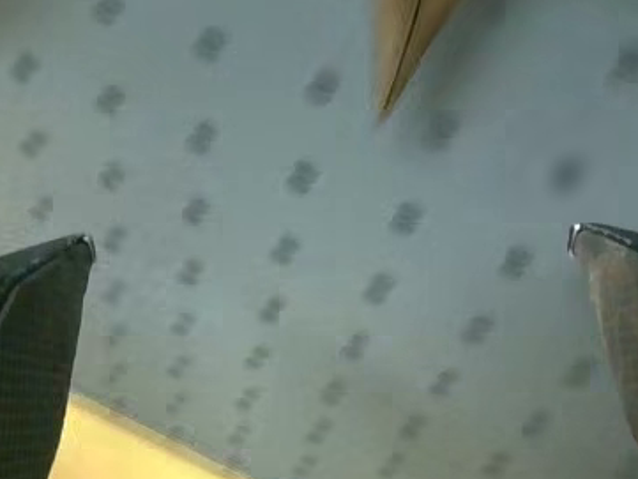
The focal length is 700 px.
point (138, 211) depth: 18 centimetres
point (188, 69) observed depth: 15 centimetres
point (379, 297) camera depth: 17 centimetres
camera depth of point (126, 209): 18 centimetres
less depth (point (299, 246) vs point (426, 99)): Point (426, 99)
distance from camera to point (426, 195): 15 centimetres
